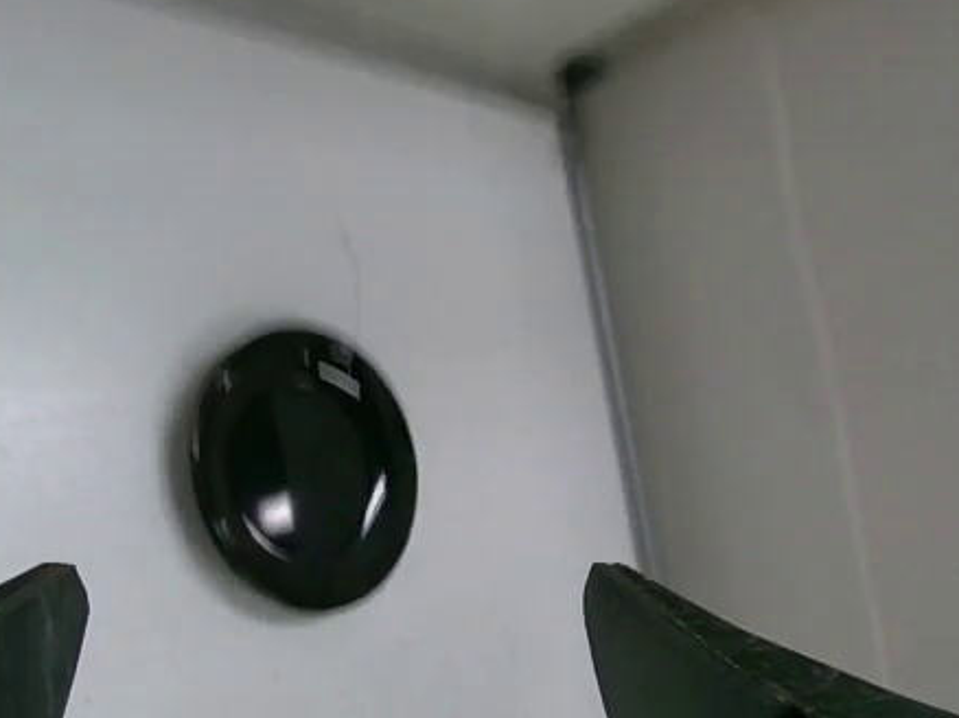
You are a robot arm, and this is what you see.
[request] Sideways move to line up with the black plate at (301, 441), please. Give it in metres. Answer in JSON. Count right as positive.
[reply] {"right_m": -0.026}
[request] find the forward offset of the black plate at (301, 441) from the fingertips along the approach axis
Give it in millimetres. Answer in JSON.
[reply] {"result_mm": 220}
